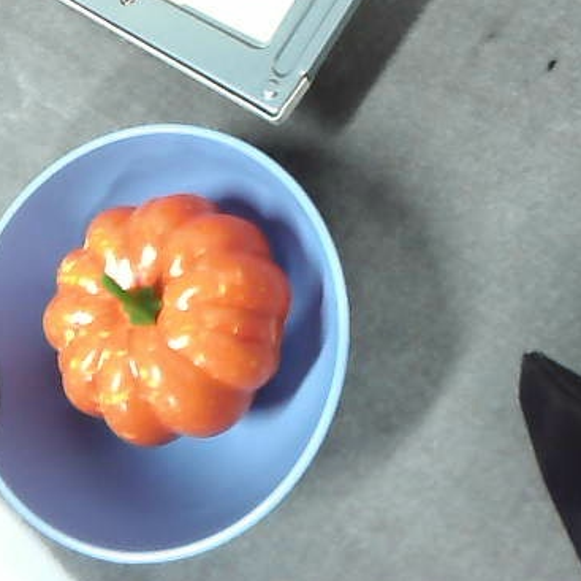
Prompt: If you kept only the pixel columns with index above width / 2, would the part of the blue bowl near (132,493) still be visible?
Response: no

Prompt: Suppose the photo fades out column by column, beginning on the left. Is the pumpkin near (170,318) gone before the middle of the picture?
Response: yes

